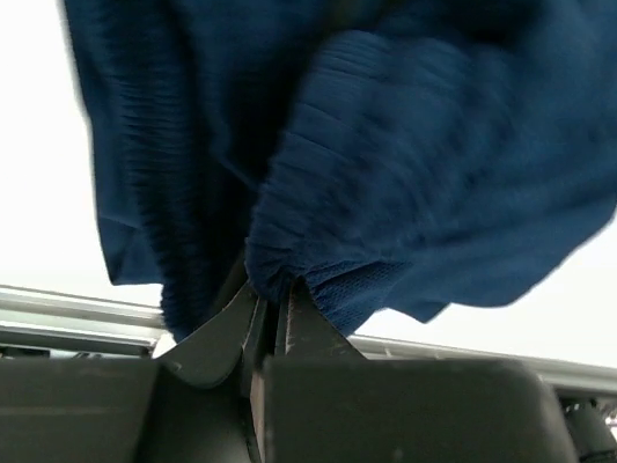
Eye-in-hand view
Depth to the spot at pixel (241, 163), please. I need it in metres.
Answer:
That's 0.17 metres.
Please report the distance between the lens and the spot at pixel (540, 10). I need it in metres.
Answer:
It's about 0.16 metres away.
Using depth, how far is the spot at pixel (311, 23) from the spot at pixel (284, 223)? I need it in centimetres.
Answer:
My estimate is 8 centimetres.
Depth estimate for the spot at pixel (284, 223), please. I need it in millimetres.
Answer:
Estimated at 129 millimetres.
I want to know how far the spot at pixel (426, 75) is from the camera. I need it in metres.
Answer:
Close to 0.15 metres.
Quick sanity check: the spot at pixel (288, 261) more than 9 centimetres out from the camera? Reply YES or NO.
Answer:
YES.
